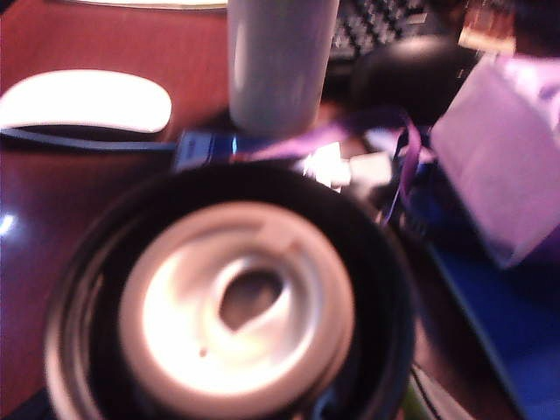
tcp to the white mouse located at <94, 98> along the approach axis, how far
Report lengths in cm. ~20.1 centimetres
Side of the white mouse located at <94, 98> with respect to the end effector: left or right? left
